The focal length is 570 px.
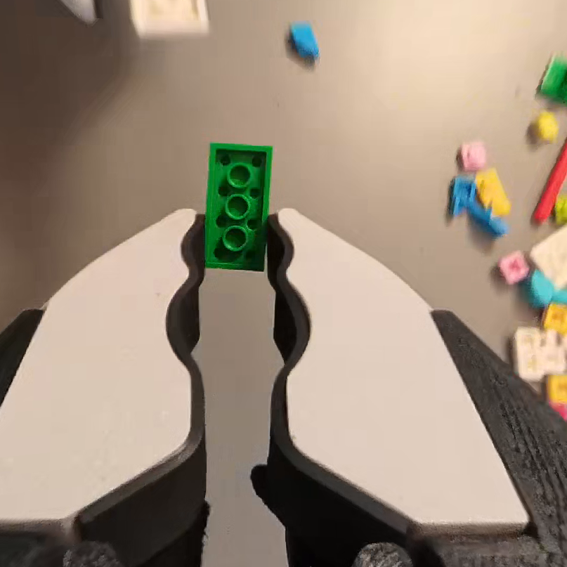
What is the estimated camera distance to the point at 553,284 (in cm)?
20.8

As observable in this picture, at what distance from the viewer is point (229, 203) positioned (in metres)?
0.142

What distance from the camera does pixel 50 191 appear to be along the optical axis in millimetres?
197

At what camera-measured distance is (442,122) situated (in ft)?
0.731

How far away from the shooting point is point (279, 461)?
7.4cm

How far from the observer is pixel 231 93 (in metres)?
0.213

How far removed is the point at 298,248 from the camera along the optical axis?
0.109 m

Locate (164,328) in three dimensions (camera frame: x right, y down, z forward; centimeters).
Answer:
(-1.9, 0.7, 8.8)

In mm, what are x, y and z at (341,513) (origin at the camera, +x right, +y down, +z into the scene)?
(6, 27, 70)

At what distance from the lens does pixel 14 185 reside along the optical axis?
19.5cm

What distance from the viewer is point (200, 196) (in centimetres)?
20.4
